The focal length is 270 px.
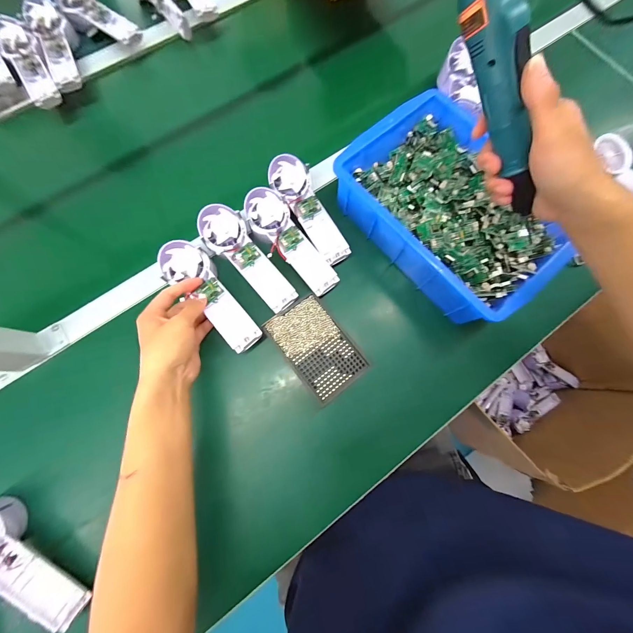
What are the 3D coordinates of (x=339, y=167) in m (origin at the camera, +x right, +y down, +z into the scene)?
(0.030, -0.198, 0.354)

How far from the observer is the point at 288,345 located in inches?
14.48

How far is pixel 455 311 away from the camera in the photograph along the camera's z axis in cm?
36.3

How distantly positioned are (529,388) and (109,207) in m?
1.353

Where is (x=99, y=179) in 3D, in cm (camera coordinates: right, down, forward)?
(-46.1, -29.0, 56.5)

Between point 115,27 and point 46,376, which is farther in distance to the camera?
point 115,27

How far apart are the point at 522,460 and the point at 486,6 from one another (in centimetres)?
83.1

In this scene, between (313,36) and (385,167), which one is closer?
(385,167)

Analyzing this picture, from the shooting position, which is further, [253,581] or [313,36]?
[313,36]

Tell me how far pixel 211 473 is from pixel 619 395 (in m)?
1.122

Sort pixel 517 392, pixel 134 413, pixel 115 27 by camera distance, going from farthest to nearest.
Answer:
pixel 517 392, pixel 115 27, pixel 134 413

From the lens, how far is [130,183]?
60.2 cm

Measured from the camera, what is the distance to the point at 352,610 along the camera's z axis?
256 millimetres

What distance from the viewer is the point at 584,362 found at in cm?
84.8

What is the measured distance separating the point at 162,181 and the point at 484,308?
2.395 ft

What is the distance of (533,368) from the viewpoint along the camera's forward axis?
3.165ft

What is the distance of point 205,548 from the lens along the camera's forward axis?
1.118 ft

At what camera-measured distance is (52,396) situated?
0.383 m

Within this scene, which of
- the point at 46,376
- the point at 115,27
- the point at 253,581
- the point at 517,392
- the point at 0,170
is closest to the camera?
the point at 253,581

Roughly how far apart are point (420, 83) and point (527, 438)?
4.337ft

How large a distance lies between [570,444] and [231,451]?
122.5cm

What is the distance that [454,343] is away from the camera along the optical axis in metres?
0.401

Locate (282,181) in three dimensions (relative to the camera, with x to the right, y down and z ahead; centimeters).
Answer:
(-5.2, -20.4, 40.1)
